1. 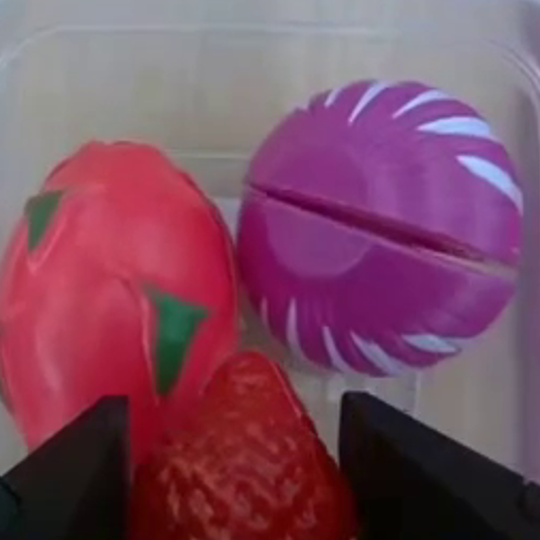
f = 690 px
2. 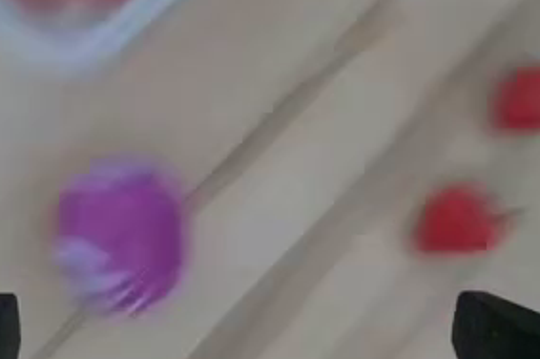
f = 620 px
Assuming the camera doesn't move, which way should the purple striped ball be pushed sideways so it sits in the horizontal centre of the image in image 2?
right
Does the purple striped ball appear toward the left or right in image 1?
right
